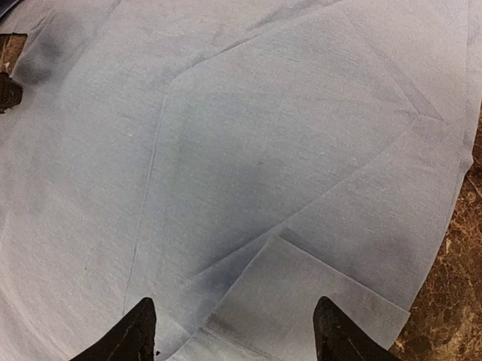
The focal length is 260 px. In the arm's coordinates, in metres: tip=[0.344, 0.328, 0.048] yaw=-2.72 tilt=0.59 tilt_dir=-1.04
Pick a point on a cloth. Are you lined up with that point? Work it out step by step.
Cloth: at (181, 131)
Going straight down, the gripper lands at: (239, 292)
Gap right in the picture ≈ -0.030 m
Gap up in the picture ≈ 0.082 m
Picture right, in the arm's axes = (cos(yaw), sin(yaw)) = (cos(-2.72), sin(-2.72)) = (-0.912, -0.409)
Picture up, in the arm's axes = (-sin(yaw), cos(yaw)) = (0.409, -0.912)
Move = gap right × picture right + gap up × picture up = -0.030 × (-0.912, -0.409) + 0.082 × (0.409, -0.912) = (0.061, -0.063) m
Goal = tip + move = (0.344, 0.328) + (0.061, -0.063) = (0.405, 0.265) m
Length of the move = √(0.061² + (-0.063)²) = 0.088 m
Lined up (within 0.02 m)? 0.088 ≥ 0.02, so no
